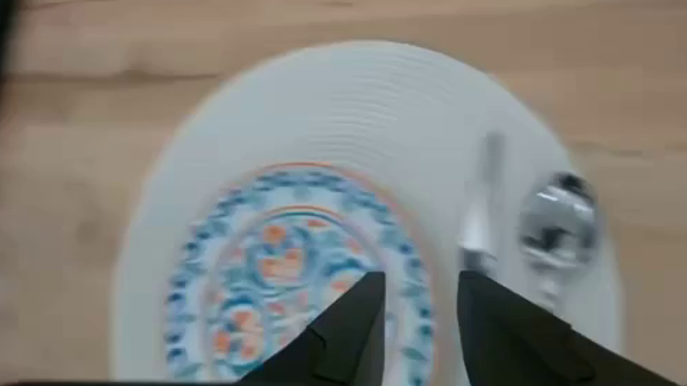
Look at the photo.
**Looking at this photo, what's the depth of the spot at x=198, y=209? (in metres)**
0.355m.

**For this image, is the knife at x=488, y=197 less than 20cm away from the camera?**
Nope.

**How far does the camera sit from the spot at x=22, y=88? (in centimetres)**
48.8cm.

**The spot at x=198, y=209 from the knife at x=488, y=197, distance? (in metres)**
0.218m.

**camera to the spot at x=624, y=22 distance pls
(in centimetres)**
25.0cm.

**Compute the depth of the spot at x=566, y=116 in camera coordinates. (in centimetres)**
25.4cm.

